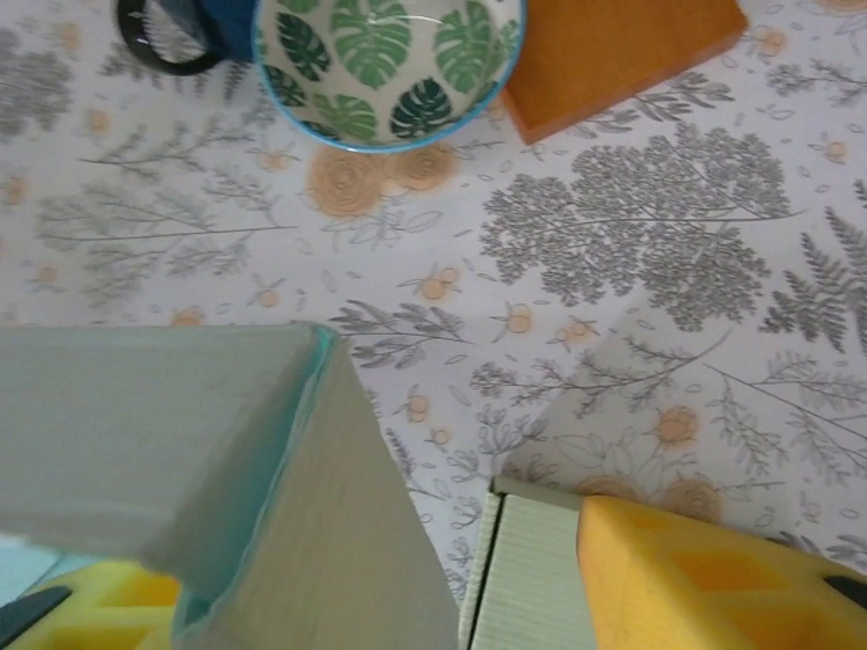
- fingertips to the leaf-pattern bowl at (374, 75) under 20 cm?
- No.
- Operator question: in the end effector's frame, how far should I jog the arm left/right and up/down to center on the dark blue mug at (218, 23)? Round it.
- To line the gripper up with the dark blue mug at (218, 23) in its own frame, it should move 11 cm to the left and 10 cm up.
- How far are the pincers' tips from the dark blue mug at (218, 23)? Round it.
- I'd put it at 27 cm.
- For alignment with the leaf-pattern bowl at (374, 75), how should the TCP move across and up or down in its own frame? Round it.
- Shift 3 cm to the left and 7 cm up.
